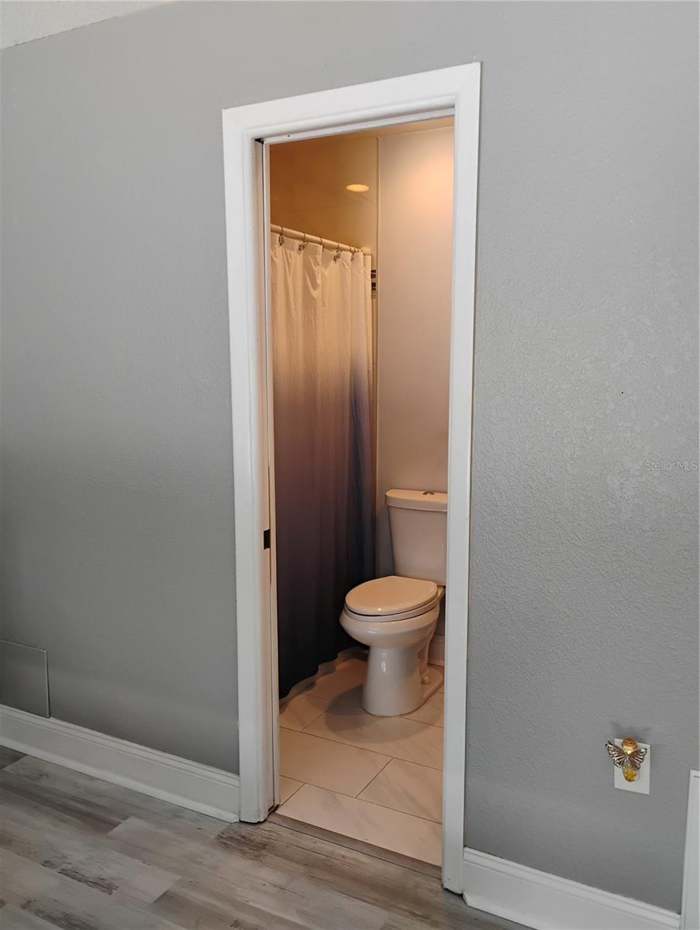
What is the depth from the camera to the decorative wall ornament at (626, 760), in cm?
176.5
